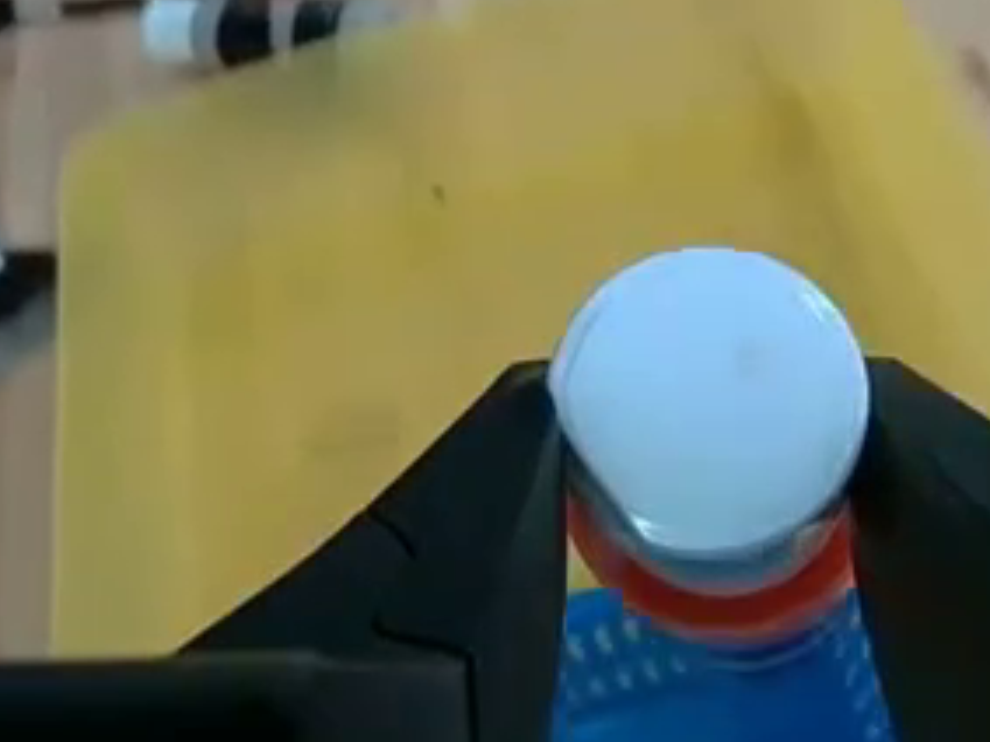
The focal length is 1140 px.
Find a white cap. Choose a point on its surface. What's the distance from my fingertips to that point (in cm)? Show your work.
Where the fingertips would meet: pixel (728, 423), depth ≈ 10.9 cm
White cap: pixel (711, 383), depth ≈ 9.7 cm
Ahead = object depth − fingertip depth = 9.7 − 10.9 = -1.2 cm
Right of the fingertips ≈ -0.3 cm
Down from the fingertips ≈ -0.5 cm
Straight-line distance = √(ahead² + right² + down²) = √((-1.2)² + (-0.3)² + (-0.5)²) = 1.3 cm
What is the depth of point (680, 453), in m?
0.095
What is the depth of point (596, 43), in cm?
37.6
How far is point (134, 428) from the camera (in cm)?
33.9
